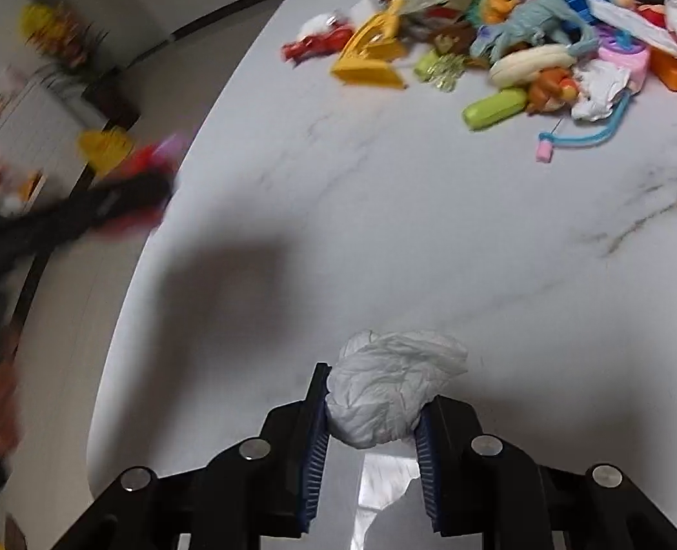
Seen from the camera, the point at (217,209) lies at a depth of 32.4 cm.
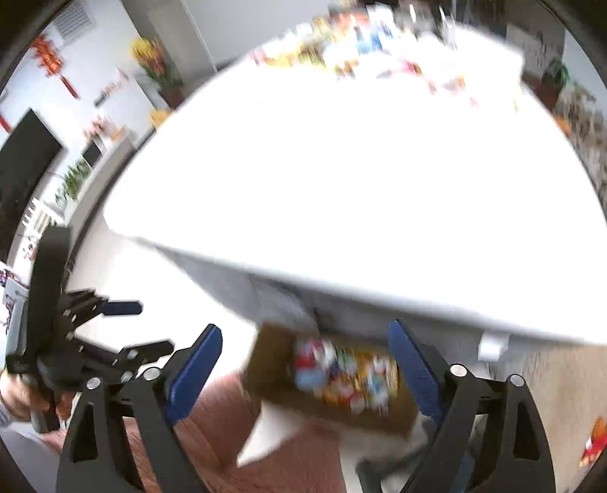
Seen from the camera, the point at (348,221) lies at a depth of 17.9 cm.
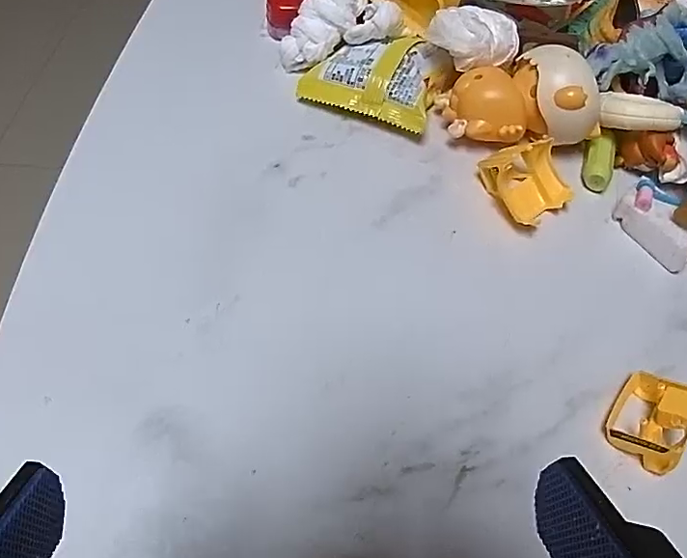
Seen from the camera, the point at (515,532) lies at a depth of 22.4 cm.
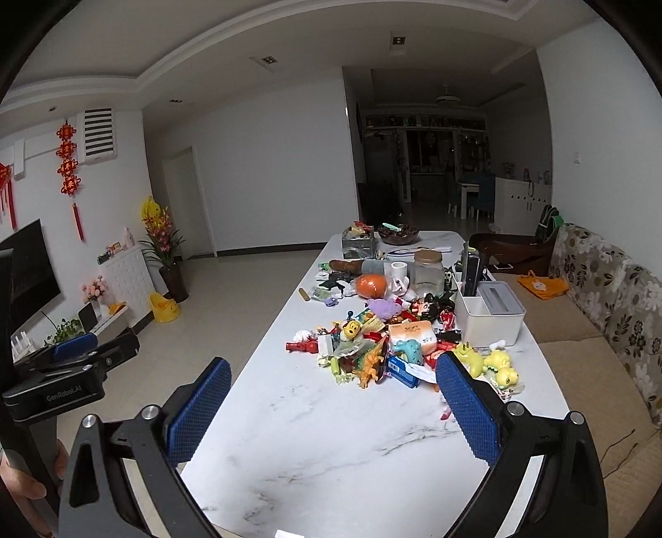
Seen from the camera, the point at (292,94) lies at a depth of 261.4 cm.
